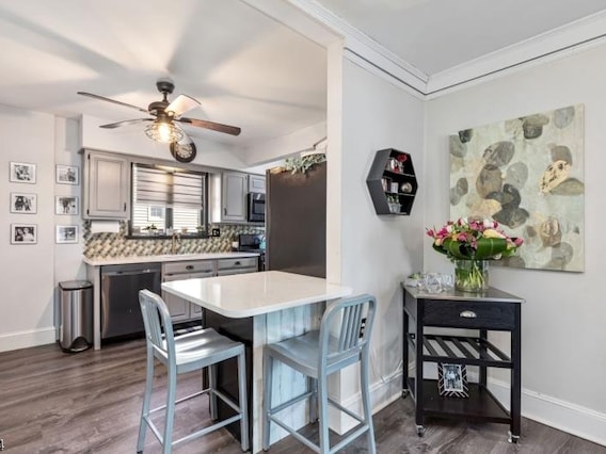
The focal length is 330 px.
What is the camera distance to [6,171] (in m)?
3.25

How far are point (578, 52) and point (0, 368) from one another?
511 cm

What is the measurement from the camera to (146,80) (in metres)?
2.74

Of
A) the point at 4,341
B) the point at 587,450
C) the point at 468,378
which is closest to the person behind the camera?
the point at 587,450

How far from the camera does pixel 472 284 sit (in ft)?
6.98

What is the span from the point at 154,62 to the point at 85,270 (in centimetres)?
262

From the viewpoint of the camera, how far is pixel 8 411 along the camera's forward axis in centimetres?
215

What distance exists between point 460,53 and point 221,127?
1.98 meters

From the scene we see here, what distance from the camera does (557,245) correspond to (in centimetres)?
218

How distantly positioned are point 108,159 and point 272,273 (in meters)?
2.64

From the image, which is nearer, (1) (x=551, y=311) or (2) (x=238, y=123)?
(1) (x=551, y=311)

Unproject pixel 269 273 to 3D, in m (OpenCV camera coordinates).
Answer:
(-0.27, 0.36, 2.52)

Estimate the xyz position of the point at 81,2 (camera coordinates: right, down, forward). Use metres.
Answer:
(-1.27, -1.28, 1.80)

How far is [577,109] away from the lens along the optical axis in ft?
6.96

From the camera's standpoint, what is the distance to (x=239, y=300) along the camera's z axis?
162cm

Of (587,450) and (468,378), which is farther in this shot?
(468,378)

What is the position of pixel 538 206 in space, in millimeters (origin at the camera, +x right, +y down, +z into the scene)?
(1564, -139, 2248)

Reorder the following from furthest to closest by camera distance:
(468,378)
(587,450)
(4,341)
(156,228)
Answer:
(156,228) > (4,341) > (468,378) > (587,450)

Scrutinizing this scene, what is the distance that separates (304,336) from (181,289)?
78 centimetres

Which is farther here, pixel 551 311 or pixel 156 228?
pixel 156 228

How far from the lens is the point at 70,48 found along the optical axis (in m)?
2.23

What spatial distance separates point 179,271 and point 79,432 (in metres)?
2.10

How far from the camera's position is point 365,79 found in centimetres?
224
